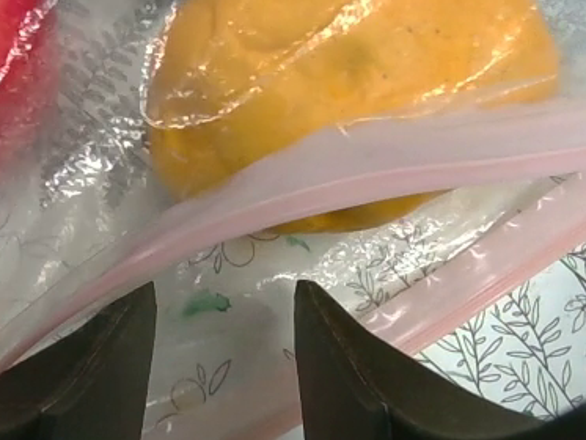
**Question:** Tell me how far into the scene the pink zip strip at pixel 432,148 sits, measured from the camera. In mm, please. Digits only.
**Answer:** 135

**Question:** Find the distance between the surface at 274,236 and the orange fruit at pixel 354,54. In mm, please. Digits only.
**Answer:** 57

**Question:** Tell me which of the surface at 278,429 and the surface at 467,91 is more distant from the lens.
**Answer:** surface at 278,429

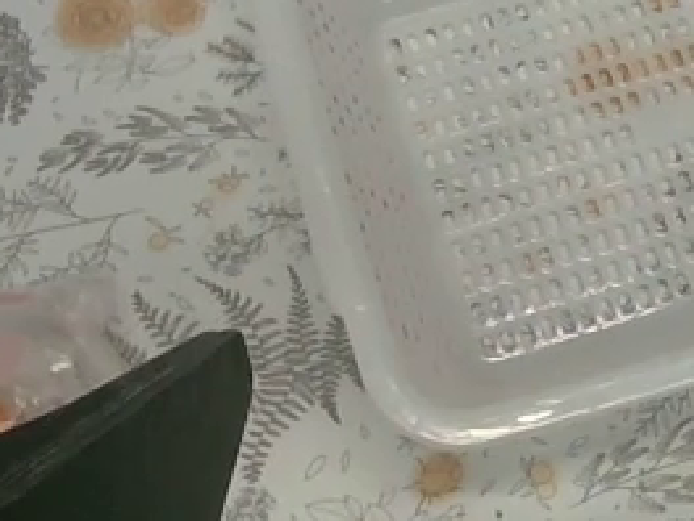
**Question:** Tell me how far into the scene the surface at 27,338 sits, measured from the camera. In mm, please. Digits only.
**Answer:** 508

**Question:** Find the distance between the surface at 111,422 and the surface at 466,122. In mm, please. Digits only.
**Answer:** 413

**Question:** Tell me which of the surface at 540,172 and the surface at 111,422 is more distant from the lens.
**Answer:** surface at 540,172

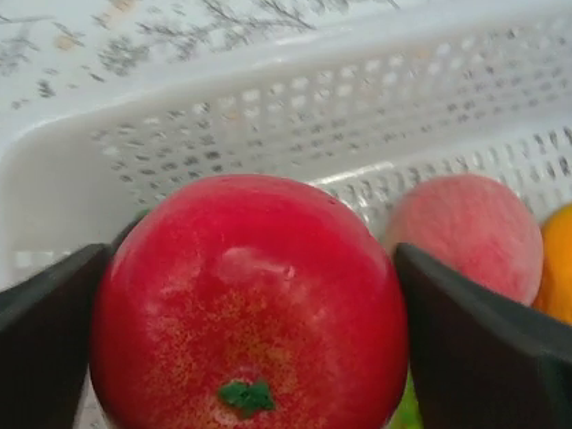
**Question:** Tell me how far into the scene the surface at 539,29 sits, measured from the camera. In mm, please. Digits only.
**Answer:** 229

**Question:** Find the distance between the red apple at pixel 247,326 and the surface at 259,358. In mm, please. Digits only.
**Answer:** 7

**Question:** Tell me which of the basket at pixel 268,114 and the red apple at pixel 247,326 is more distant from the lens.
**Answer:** basket

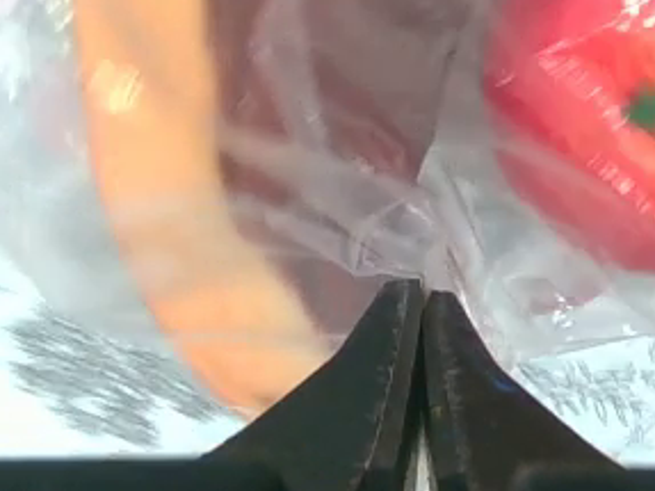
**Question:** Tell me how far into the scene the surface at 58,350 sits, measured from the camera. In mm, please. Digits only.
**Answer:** 283

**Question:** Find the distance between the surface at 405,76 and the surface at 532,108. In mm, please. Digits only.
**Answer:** 54

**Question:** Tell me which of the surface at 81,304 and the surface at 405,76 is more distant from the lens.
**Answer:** surface at 81,304

